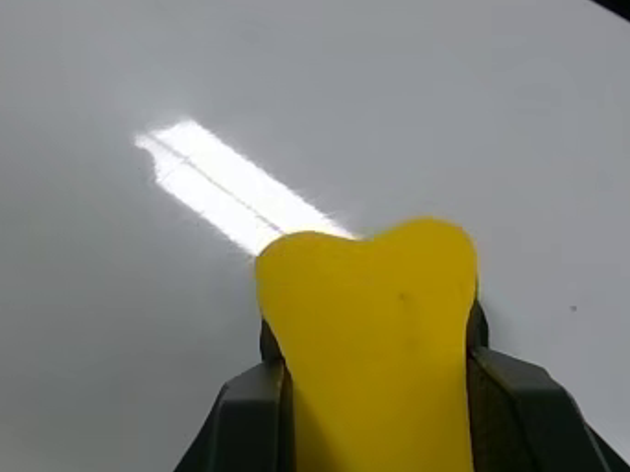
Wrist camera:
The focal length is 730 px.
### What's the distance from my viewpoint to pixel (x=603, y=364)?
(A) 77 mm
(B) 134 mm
B

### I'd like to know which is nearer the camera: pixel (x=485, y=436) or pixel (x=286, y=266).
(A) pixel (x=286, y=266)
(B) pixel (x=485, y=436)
B

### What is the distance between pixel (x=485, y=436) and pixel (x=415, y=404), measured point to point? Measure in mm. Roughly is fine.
11 mm

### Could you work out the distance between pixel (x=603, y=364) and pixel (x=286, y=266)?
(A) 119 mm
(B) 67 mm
B

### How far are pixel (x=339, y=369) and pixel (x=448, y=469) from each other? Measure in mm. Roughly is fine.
19 mm

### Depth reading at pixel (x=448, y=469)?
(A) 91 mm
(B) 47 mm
A

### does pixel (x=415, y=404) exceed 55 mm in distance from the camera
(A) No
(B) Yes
B

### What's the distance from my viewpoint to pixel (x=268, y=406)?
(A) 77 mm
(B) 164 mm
A

